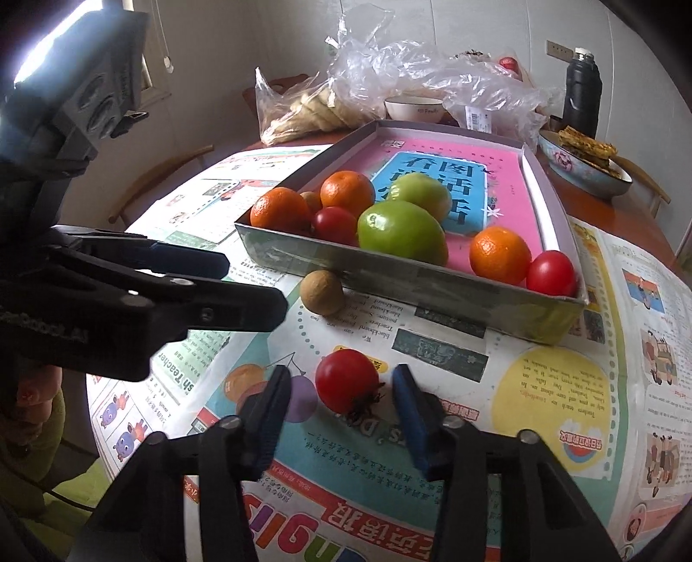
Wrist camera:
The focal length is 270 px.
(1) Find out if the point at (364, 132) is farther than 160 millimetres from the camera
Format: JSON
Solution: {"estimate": true}
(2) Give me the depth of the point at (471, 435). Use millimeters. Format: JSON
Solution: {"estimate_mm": 68}
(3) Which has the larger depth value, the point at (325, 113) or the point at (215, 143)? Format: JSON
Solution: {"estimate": "point at (215, 143)"}
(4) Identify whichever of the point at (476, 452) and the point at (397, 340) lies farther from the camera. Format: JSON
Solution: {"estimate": "point at (397, 340)"}
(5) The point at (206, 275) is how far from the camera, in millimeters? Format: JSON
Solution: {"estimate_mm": 155}
